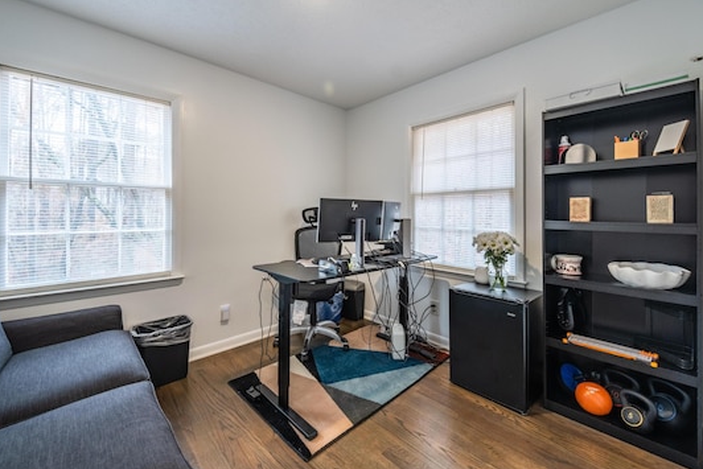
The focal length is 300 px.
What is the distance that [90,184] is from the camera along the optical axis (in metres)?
2.10

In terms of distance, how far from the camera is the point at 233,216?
113 inches

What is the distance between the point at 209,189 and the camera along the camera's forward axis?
268cm

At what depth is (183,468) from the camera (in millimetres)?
1024

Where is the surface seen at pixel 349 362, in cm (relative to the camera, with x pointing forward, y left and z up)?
(269, 3, -109)

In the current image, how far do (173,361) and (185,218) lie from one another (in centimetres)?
113

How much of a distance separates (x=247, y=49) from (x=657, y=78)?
282 centimetres

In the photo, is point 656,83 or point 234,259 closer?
point 656,83

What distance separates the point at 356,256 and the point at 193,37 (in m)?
2.13

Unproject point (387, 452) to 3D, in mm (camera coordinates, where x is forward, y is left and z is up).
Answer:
(1749, -186, -1179)

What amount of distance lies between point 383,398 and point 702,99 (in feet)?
8.40

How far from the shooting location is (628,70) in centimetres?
202

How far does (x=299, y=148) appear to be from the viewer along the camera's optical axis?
11.1ft

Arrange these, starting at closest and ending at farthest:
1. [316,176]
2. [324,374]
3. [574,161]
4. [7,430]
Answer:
[7,430] → [574,161] → [324,374] → [316,176]

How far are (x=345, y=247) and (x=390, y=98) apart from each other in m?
1.85

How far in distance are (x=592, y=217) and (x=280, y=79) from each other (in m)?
2.90

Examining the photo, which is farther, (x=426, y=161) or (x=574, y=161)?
(x=426, y=161)

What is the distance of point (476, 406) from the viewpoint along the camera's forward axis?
2197mm

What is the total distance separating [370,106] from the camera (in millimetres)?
3619

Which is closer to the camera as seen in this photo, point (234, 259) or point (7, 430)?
point (7, 430)

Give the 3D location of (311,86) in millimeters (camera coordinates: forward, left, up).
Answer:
(3151, 450, 1608)

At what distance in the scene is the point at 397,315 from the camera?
134 inches

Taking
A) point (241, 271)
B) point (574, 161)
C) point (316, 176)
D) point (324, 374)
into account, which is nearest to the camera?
point (574, 161)
